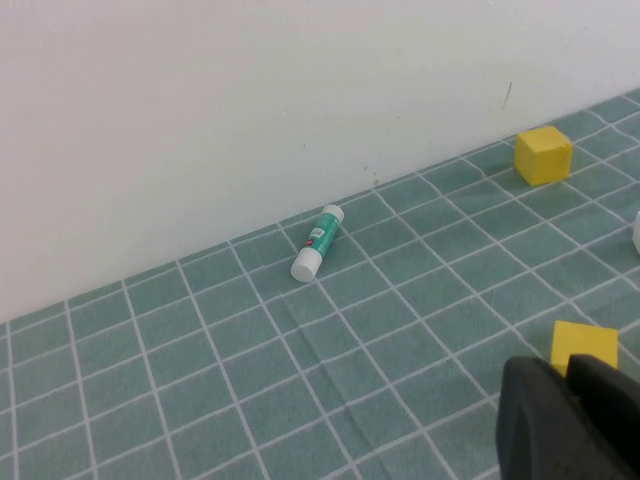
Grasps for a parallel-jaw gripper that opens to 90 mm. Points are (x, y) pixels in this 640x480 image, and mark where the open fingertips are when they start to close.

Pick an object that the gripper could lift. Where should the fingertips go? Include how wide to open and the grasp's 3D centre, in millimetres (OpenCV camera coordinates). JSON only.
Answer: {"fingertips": [[501, 167], [579, 174]], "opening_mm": 67, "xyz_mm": [196, -68, 553]}

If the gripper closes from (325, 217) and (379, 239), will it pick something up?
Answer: No

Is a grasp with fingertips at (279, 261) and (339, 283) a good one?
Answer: Yes

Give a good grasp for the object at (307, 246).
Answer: [[290, 256], [342, 263]]

